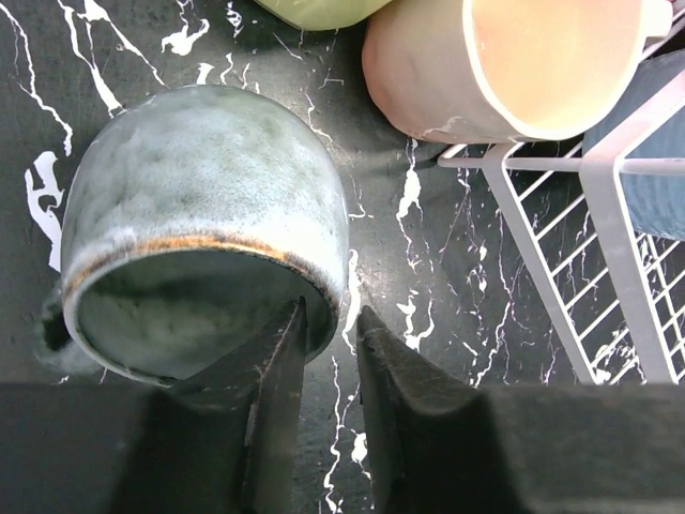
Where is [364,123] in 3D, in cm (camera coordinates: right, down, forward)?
(1.6, -7.2, 22.1)

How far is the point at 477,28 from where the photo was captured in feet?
0.70

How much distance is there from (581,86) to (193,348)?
0.610 feet

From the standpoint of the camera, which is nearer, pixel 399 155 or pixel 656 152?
pixel 656 152

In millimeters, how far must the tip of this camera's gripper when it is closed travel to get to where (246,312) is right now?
31

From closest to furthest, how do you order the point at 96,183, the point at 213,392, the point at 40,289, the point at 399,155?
the point at 213,392, the point at 96,183, the point at 40,289, the point at 399,155

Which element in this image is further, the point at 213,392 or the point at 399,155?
the point at 399,155

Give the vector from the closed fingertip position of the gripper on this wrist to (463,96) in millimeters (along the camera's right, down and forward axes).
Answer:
(49, -78, 2)

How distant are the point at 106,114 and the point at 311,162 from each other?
0.11 m

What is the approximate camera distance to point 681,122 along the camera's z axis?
17.3cm

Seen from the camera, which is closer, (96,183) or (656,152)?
(96,183)

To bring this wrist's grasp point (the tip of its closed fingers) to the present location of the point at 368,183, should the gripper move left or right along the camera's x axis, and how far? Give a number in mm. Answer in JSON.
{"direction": "right", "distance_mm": 20}

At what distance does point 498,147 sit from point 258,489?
17.8cm

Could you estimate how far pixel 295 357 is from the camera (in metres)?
0.13

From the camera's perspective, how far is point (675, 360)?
1.232 feet

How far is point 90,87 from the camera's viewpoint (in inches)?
6.82

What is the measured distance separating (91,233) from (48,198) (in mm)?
101

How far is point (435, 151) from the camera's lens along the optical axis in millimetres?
240

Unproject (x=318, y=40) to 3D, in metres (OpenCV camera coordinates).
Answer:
(-0.008, -0.107, 0.203)

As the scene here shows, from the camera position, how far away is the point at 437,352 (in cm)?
27.3

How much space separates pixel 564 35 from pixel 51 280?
250mm

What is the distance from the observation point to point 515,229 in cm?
21.1

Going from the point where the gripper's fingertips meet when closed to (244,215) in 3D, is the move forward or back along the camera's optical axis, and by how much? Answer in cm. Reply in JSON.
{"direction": "back", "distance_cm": 4.8}

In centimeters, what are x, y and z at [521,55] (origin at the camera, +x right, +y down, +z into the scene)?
(9.0, -9.8, 19.9)

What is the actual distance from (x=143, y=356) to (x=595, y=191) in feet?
0.56

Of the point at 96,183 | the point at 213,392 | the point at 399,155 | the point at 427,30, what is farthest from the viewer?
the point at 399,155

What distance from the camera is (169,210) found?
0.319 feet
